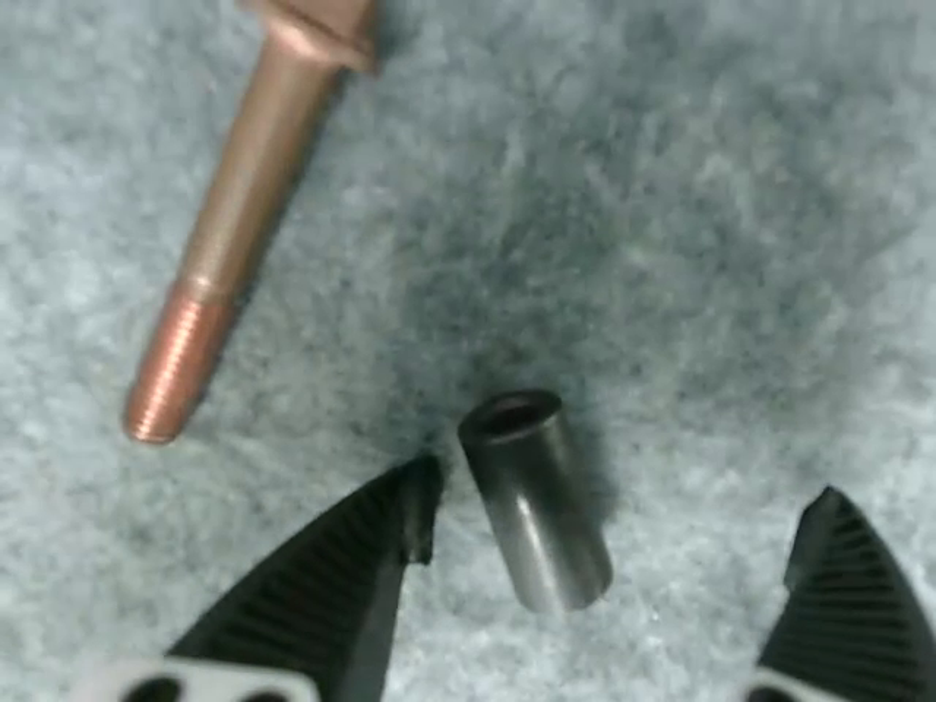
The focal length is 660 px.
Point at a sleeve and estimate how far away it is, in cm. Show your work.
Location: (533, 496)
Opposite edges: (501, 393), (569, 610)
Size in pixels = √((569 - 501)² + (610 - 393)²) = 227 px
Physical size ≈ 3.6 cm
Depth = focal length × physical size / size in pixels = 660 × 3.6 / 227 = 10.5 cm
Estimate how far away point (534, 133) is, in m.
0.094
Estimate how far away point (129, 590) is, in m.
0.116
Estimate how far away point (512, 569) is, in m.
0.106
